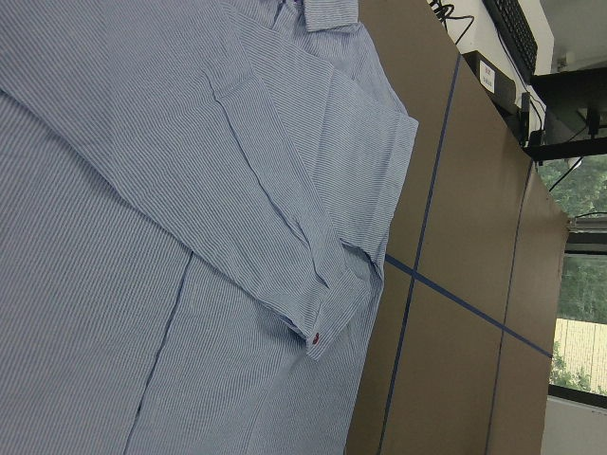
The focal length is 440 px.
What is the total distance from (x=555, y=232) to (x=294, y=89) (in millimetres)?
1048

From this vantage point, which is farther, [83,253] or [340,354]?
[340,354]

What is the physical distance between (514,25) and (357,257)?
1.02 m

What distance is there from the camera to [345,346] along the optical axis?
0.54 m

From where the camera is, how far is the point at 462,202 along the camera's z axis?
77.7 cm

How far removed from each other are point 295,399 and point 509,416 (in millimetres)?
717

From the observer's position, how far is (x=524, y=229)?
102.5cm

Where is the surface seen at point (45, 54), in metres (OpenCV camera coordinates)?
(-0.170, -0.115, 0.288)

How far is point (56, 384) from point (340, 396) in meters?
0.33

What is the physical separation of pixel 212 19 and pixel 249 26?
0.04 m

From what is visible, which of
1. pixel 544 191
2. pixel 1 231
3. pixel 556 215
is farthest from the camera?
pixel 556 215

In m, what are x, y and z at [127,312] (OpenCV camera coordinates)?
(-0.134, 0.063, 0.335)

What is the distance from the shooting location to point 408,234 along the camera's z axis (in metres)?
0.64

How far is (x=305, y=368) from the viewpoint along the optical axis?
484mm

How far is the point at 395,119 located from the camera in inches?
23.89

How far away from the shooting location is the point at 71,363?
0.31 m

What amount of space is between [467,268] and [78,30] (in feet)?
2.29

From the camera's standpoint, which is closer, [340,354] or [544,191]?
[340,354]

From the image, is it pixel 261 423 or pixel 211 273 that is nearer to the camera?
pixel 211 273

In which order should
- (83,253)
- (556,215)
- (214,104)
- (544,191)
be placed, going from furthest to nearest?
(556,215) → (544,191) → (214,104) → (83,253)

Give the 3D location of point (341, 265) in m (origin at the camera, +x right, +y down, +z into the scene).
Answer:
(0.045, 0.042, 0.520)

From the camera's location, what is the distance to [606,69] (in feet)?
2.84

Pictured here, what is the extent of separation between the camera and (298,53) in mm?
468
